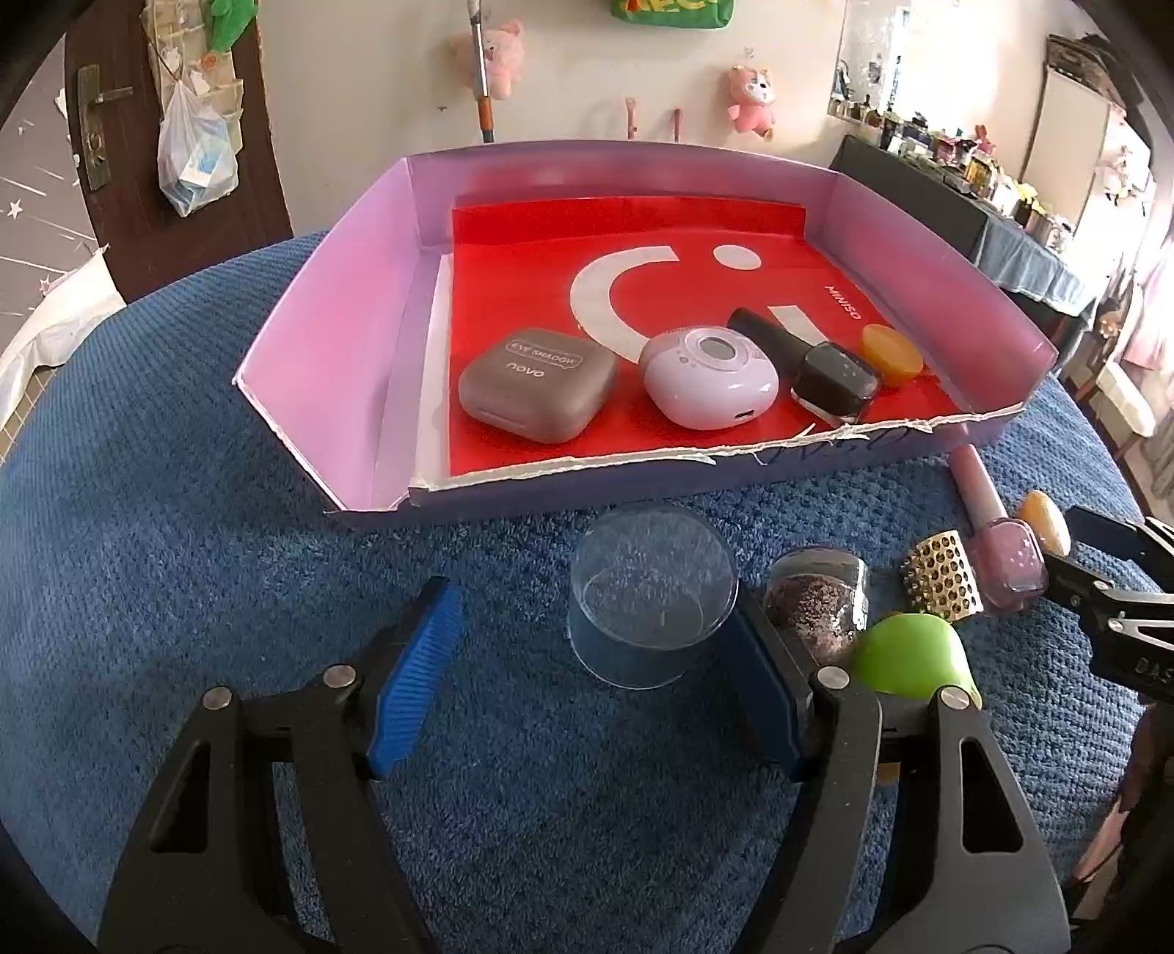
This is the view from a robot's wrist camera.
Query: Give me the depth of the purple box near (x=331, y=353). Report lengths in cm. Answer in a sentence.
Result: In this image, the depth of the purple box near (x=331, y=353) is roughly 13 cm.
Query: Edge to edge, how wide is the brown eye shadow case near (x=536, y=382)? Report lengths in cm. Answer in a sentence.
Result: The estimated width of the brown eye shadow case near (x=536, y=382) is 5 cm.
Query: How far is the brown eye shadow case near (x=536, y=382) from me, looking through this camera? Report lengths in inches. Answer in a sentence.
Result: From where the picture was taken, the brown eye shadow case near (x=536, y=382) is about 6 in away.
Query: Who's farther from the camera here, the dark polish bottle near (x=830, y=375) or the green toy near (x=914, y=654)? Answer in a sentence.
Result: For the dark polish bottle near (x=830, y=375) versus the green toy near (x=914, y=654), the deeper object is the dark polish bottle.
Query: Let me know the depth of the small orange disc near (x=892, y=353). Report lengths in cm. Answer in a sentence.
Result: The estimated depth of the small orange disc near (x=892, y=353) from the camera is 18 cm.
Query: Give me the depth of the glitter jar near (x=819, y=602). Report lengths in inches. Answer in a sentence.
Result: From the viewpoint of this photo, the glitter jar near (x=819, y=602) is 4 in away.
